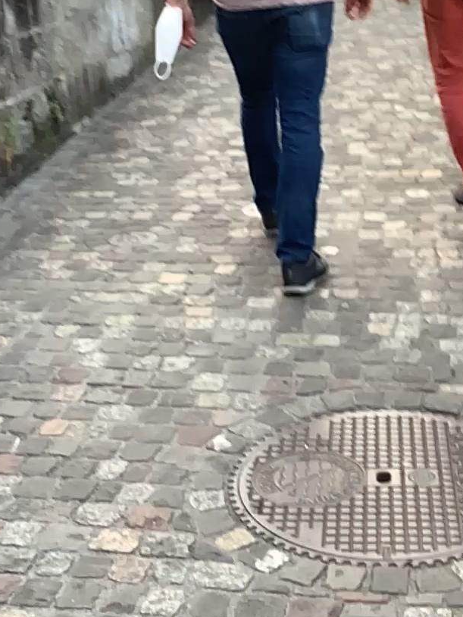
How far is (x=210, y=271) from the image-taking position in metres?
4.25

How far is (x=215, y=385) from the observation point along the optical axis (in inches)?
134

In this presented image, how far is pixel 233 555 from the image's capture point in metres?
2.62

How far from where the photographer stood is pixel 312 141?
13.4 feet

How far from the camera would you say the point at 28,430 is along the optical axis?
3.22 meters

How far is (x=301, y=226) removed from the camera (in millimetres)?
4093

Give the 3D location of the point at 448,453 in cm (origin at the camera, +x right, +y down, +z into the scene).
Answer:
(53, 35, 296)

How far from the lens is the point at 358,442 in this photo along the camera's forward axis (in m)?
3.05

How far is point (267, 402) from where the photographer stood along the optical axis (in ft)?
10.8

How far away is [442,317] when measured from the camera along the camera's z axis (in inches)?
147
